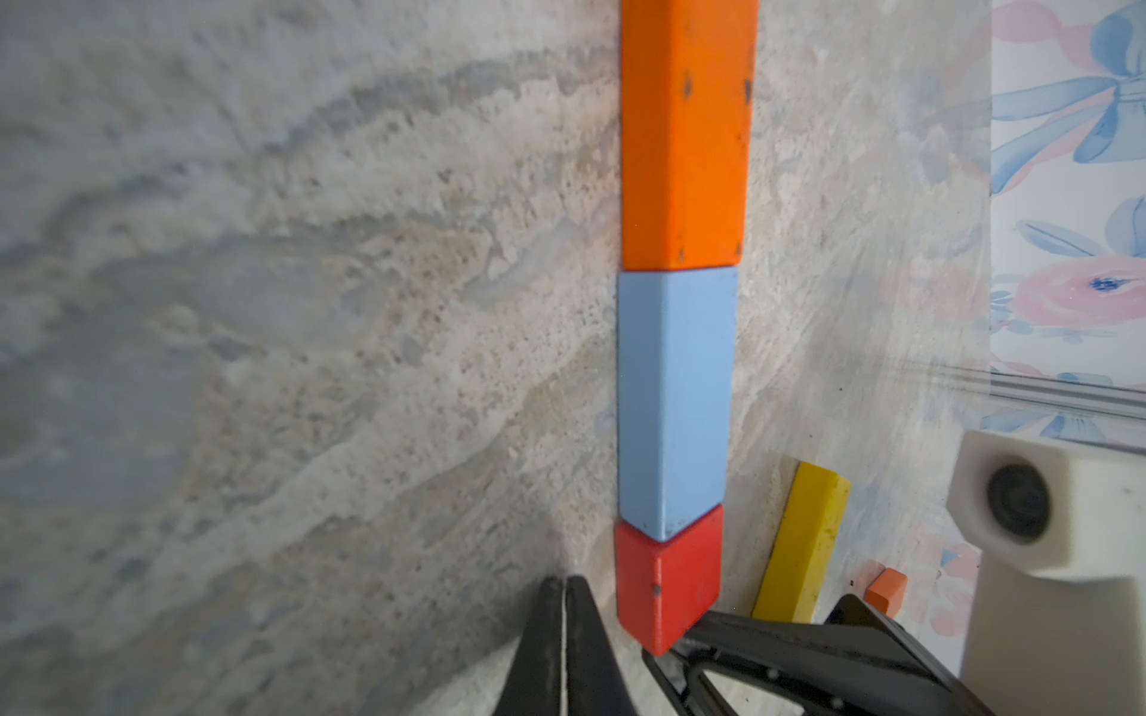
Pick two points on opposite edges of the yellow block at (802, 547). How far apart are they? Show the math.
Physical span ≈ 2.7 cm
Opposite edges: (775, 538), (831, 557)
Apparent span = √((831 - 775)² + (557 - 538)²) = 59 px
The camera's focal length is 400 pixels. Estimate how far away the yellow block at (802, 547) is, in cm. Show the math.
Depth = focal length × physical span / apparent span = 400 × 2.7 / 59 = 18.3 cm
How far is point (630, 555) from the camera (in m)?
0.10
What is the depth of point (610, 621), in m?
0.11
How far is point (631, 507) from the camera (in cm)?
10.2
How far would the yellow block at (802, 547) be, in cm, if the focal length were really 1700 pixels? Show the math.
Depth = focal length × physical span / apparent span = 1700 × 2.7 / 59 = 77.8 cm
